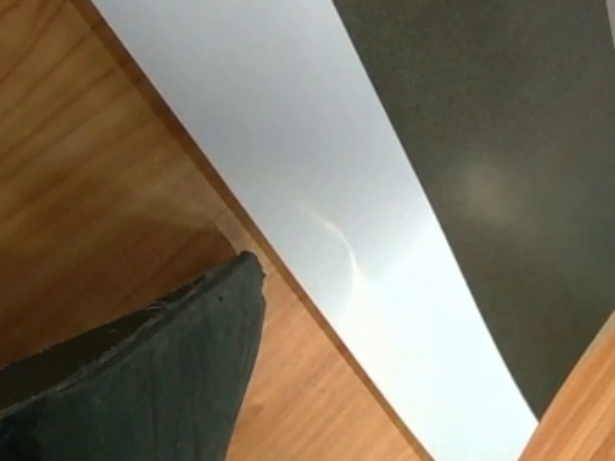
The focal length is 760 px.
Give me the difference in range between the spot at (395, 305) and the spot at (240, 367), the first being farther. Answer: 4.7 cm.
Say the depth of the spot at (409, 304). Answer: 19.5 cm.
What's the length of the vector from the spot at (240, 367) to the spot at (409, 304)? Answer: 6.3 cm.
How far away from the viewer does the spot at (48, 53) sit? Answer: 12.1 cm.
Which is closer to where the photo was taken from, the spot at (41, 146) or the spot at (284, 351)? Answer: The spot at (41, 146).
